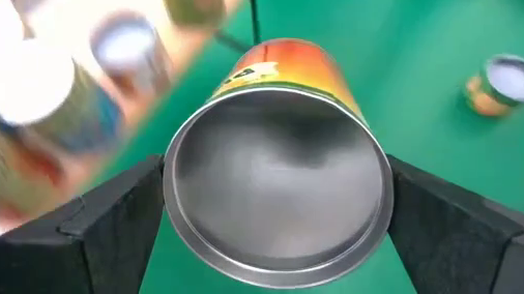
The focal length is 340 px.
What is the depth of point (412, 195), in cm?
8.3
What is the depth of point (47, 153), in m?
0.280
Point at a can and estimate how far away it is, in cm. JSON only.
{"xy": [510, 85], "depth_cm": 42.1}
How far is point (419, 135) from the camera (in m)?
0.456
